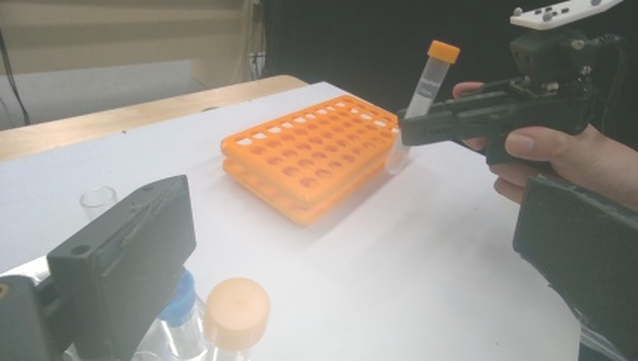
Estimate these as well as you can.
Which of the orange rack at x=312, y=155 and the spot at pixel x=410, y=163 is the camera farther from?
The spot at pixel x=410, y=163
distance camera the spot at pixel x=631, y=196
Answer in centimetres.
24.6 centimetres
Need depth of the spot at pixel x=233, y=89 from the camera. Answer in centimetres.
61.0 centimetres
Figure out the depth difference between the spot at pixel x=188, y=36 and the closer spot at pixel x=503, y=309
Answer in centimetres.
130.4 centimetres
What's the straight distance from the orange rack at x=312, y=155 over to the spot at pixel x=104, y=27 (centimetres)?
143.2 centimetres
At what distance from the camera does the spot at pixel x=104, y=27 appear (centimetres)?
131.8 centimetres
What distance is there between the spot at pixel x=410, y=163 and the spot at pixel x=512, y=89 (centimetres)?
20.3 centimetres
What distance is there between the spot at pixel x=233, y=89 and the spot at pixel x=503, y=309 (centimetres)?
53.7 centimetres
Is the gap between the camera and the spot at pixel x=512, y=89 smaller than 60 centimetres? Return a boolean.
True
